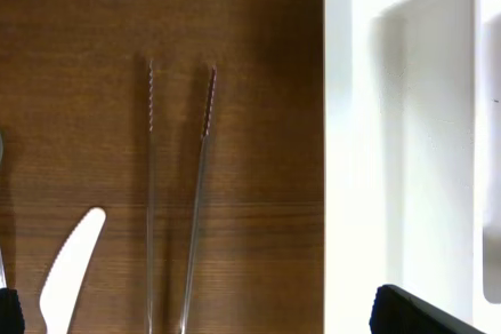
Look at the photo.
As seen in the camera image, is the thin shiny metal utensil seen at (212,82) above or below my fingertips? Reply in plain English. In the camera image, the thin shiny metal utensil seen at (212,82) is above the fingertips.
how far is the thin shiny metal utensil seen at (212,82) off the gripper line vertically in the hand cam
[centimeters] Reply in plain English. Around 1.9 cm up, I think.
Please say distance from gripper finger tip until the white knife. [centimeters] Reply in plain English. The fingertips are 17.0 cm from the white knife.
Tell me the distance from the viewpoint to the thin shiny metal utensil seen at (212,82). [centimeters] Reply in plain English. Somewhere near 24.9 cm.
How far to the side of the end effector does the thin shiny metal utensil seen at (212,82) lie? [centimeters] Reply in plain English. My estimate is 0.9 cm to the right.
